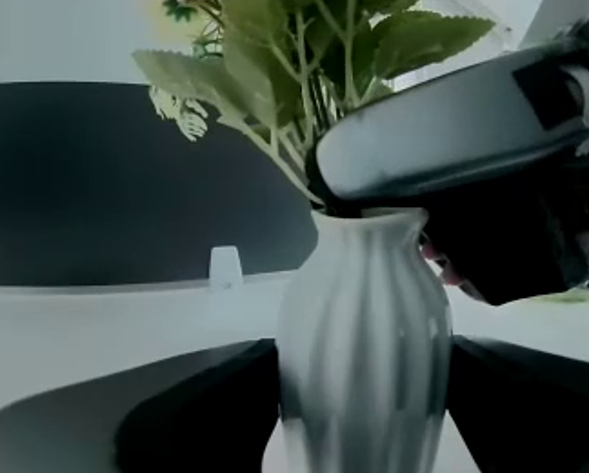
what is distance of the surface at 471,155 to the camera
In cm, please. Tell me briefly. The distance between the lens and the surface at 471,155 is 6 cm.
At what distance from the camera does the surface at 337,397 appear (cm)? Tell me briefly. The surface at 337,397 appears at a camera distance of 7 cm.
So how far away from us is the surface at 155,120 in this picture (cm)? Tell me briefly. The range from the camera to the surface at 155,120 is 30 cm.
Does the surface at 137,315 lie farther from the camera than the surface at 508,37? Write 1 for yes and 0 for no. 0
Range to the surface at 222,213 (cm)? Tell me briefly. The surface at 222,213 appears at a camera distance of 35 cm.
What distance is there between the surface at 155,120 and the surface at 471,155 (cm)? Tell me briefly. The Euclidean distance from the surface at 155,120 to the surface at 471,155 measures 34 cm.
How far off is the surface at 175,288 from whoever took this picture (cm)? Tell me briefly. From the lens, the surface at 175,288 is about 35 cm away.
